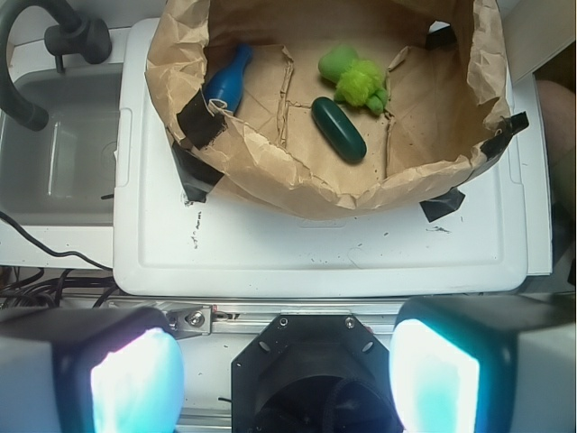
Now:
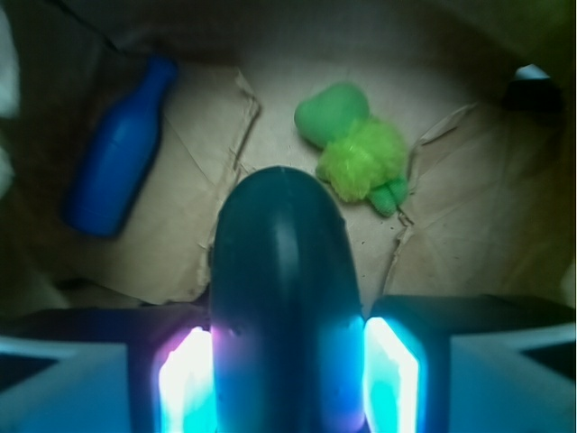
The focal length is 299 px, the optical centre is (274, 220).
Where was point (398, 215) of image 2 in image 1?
[384, 114]
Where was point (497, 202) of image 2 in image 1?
[436, 98]
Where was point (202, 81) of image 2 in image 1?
[257, 57]
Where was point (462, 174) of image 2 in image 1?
[413, 87]
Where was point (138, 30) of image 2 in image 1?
[219, 28]
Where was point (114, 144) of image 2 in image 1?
[219, 89]
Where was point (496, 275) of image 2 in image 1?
[446, 137]
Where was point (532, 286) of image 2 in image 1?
[463, 124]
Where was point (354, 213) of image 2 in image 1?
[359, 118]
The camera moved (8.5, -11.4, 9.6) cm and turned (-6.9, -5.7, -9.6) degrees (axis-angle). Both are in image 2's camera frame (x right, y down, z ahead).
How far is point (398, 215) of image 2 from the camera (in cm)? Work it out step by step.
Match in image 1: (384, 114)
Lens distortion: small
Corrected for the turn = (384, 114) rotated by (6.9, 5.7, 9.6) degrees = (447, 90)
Disparity in y = 90 - 215 = -125 px
Pixels from centre = 90 - 220 = -130 px
Depth = (focal length × move down - pixels from centre × move ahead) / disparity = (299 × (-11.4) - (-130) × 9.6) / (-125) = (-3408.6 - (-1248)) / (-125) = -2160.6 / (-125) = 17.3 cm
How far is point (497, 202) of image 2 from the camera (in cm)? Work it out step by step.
Match in image 1: (436, 98)
Lens distortion: too large to triangulate
Depth by eye ≈ 16.0 cm
